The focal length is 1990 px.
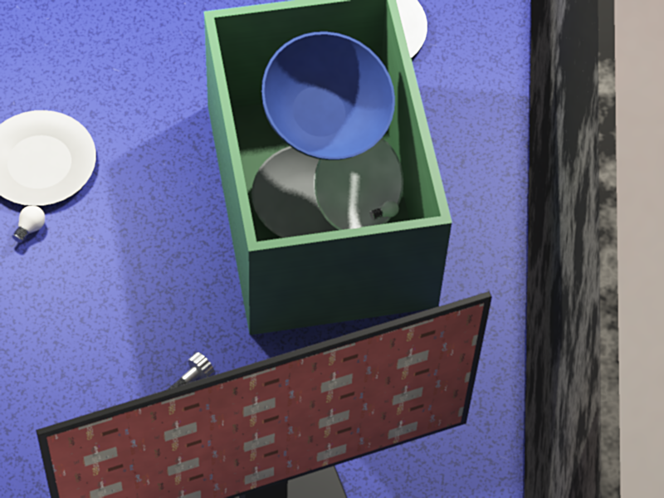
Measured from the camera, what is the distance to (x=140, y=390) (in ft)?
8.60

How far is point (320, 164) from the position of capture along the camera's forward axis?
2.68 m

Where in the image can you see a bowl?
(358, 186)

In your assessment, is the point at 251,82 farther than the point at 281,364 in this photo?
Yes

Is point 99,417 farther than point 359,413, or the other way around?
point 359,413

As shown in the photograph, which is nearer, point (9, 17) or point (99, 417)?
point (99, 417)

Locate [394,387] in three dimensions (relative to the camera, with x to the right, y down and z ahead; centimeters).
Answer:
(7.2, 15.9, 228.6)

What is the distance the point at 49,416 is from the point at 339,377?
1.790 ft

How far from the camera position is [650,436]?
11.962 feet

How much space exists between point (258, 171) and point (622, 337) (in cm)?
121.6

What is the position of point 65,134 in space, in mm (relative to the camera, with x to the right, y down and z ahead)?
(-377, -162, 2815)

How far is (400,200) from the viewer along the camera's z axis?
109.58 inches

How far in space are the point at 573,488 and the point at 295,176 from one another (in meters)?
0.69

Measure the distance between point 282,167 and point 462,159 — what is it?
258 mm

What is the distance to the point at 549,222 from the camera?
281.4 cm

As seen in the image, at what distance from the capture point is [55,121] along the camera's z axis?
9.259 ft

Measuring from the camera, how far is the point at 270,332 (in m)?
2.67

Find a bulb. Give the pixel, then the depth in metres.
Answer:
(28, 222), 2.715 metres

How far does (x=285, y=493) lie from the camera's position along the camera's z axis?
2459mm
